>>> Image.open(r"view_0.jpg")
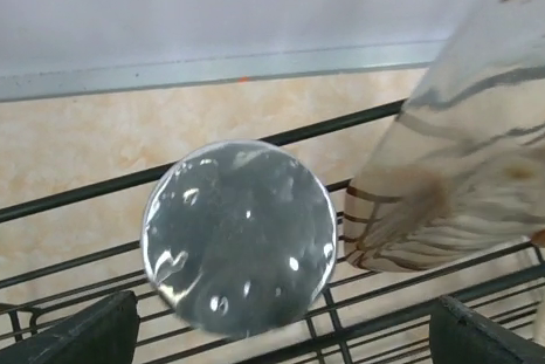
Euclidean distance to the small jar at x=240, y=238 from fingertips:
2.4 cm.
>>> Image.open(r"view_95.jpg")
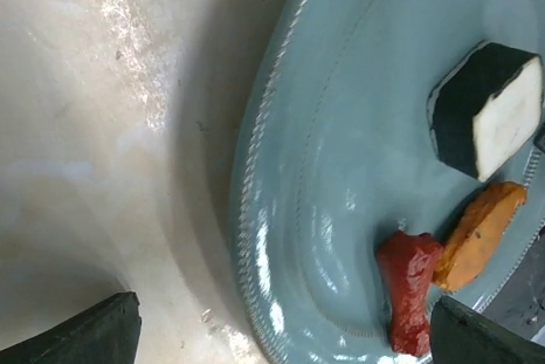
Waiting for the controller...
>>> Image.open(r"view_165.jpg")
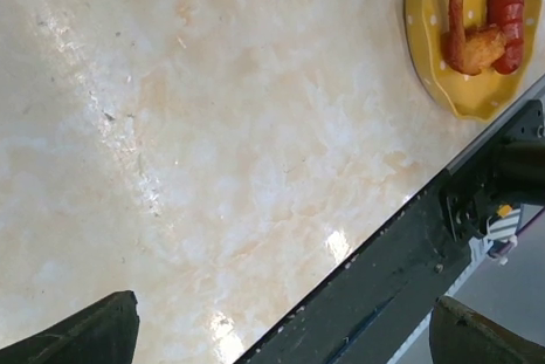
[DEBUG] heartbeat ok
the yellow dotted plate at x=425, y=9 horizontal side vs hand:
Right.
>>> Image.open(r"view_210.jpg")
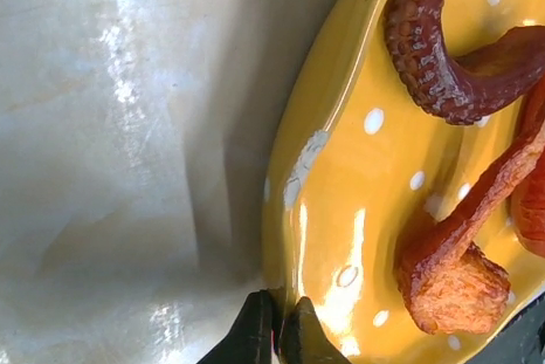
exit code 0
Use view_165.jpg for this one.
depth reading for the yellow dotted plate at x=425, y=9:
38.4 cm.
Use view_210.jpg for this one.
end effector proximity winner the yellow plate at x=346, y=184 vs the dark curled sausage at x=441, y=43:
The yellow plate.
